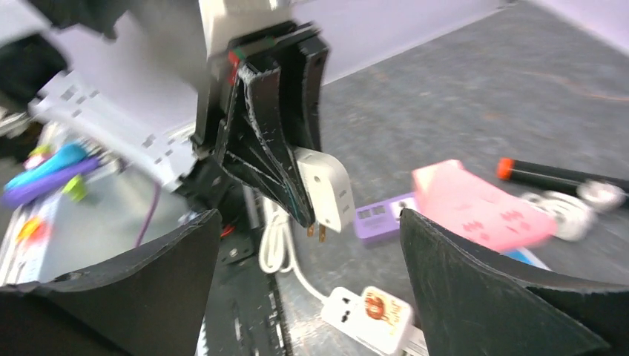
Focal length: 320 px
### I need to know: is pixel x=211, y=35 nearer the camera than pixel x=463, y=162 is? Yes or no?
Yes.

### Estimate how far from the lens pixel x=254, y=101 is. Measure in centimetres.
17.1 centimetres.

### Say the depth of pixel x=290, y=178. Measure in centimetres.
21.2 centimetres.

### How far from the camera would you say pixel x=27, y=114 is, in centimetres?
38.8 centimetres.

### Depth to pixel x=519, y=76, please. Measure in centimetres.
59.4 centimetres.

